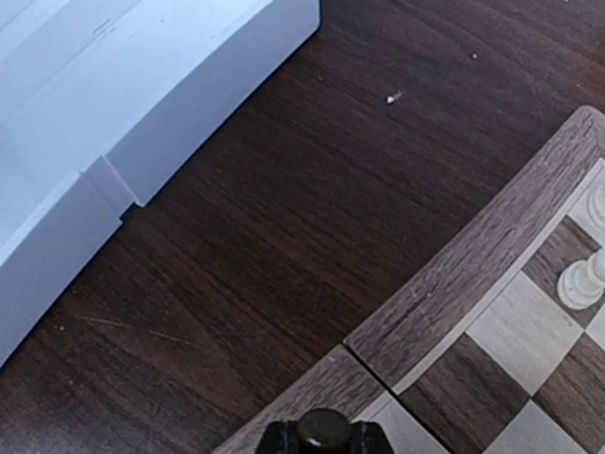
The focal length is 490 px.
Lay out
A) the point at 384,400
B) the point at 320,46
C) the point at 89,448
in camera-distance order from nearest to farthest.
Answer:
the point at 384,400, the point at 89,448, the point at 320,46

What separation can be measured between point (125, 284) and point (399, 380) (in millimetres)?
112

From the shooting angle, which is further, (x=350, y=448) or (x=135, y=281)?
(x=135, y=281)

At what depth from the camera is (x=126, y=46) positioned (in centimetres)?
23.6

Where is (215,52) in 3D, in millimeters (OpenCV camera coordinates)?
(-34, -67, 178)

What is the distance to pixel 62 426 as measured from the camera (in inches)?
6.39

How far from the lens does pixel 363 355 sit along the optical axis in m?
0.143

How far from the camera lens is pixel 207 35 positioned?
0.764ft

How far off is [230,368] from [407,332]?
2.58 inches

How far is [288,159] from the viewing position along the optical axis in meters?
0.204

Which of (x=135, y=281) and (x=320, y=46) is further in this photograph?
(x=320, y=46)

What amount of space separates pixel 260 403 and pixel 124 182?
0.096 m

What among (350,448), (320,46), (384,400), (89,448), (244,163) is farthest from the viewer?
(320,46)

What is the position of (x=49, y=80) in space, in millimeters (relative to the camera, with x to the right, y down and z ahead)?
(-138, -76, 230)

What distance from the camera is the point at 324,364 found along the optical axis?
143 millimetres

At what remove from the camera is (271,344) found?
17.2 centimetres

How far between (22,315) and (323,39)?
189mm

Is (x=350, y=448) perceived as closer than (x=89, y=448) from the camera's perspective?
Yes

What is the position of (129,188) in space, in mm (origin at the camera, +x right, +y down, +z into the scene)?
(-67, -14, 182)

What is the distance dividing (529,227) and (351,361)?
76 millimetres

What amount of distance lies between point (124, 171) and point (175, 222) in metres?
0.032

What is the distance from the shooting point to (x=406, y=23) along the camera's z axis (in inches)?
9.20

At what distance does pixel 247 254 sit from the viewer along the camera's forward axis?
0.187m
